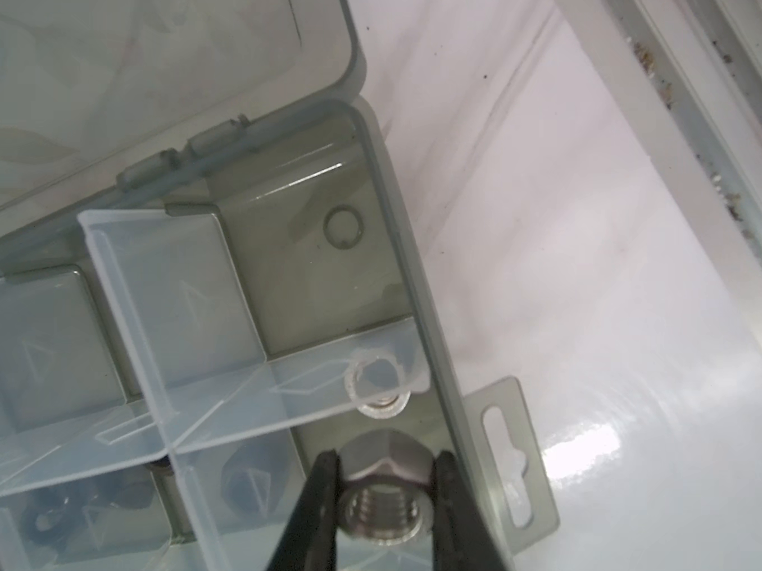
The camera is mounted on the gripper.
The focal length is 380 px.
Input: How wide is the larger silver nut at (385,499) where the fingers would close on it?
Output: ~2 centimetres
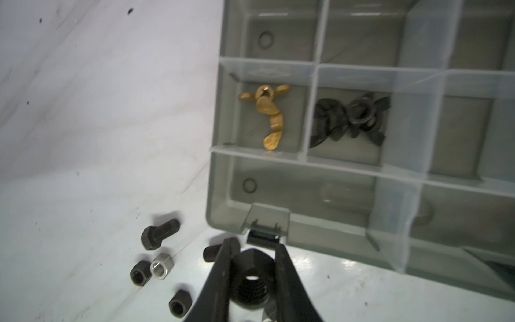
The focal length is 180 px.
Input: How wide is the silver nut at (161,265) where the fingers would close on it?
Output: ~2 centimetres
